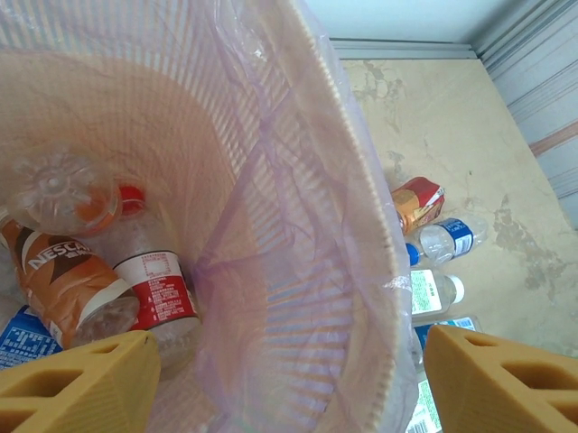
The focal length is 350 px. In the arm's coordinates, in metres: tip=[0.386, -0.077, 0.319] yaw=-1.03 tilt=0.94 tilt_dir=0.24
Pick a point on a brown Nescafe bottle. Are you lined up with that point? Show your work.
Brown Nescafe bottle: pixel (63, 280)
Spot straight below the gripper: (181, 361)
Offset right in the picture ≈ -0.095 m
Offset up in the picture ≈ 0.052 m
Picture right, in the arm's axes = (cos(yaw), sin(yaw)) = (cos(-1.03), sin(-1.03)) = (0.515, -0.857)
Picture up, in the arm's axes = (-sin(yaw), cos(yaw)) = (0.857, 0.515)
Move = offset right * picture right + offset up * picture up = -0.095 * (0.515, -0.857) + 0.052 * (0.857, 0.515) = (-0.004, 0.108) m
Goal = tip + move = (0.386, -0.077) + (-0.004, 0.108) = (0.382, 0.031) m
Length of the move = sqrt((-0.004)^2 + 0.108^2) = 0.108 m
Lined up (within 0.02 m)? 0.108 >= 0.02, so no
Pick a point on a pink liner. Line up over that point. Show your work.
Pink liner: pixel (298, 180)
Spot straight below the gripper: (181, 361)
Offset right in the picture ≈ 0.019 m
Offset up in the picture ≈ 0.072 m
Picture right, in the arm's axes = (cos(yaw), sin(yaw)) = (cos(-1.03), sin(-1.03)) = (0.515, -0.857)
Picture up, in the arm's axes = (-sin(yaw), cos(yaw)) = (0.857, 0.515)
Move = offset right * picture right + offset up * picture up = 0.019 * (0.515, -0.857) + 0.072 * (0.857, 0.515) = (0.071, 0.021) m
Goal = tip + move = (0.386, -0.077) + (0.071, 0.021) = (0.457, -0.056) m
Length of the move = sqrt(0.071^2 + 0.021^2) = 0.074 m
Already lined up (within 0.02 m)? 0.074 >= 0.02, so no
